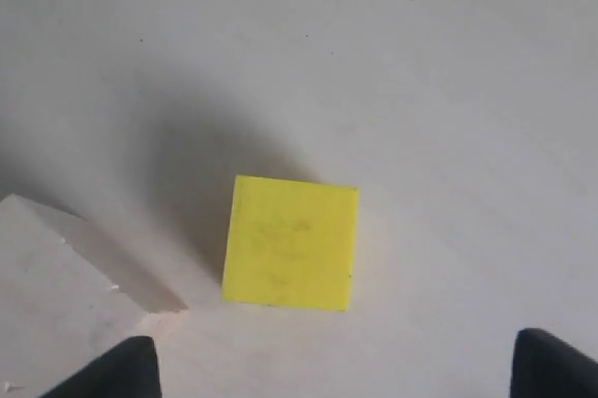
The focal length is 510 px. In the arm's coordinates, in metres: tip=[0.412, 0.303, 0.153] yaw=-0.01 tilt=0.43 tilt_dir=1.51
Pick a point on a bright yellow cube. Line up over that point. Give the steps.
Bright yellow cube: at (293, 227)
Spot straight below the gripper: (318, 307)
Gap right in the picture ~ -0.013 m
Gap up in the picture ~ 0.041 m
Picture right, in the arm's axes = (cos(yaw), sin(yaw)) = (cos(-0.01), sin(-0.01)) = (1.000, -0.010)
Picture up, in the arm's axes = (-sin(yaw), cos(yaw)) = (0.010, 1.000)
Move = gap right * picture right + gap up * picture up = -0.013 * (1.000, -0.010) + 0.041 * (0.010, 1.000) = (-0.013, 0.041) m
New position = tip + move = (0.412, 0.303) + (-0.013, 0.041) = (0.399, 0.344) m
Length of the move = sqrt((-0.013)**2 + 0.041**2) = 0.043 m
Lined up before the move (within 0.02 m)? 0.043 >= 0.02, so no
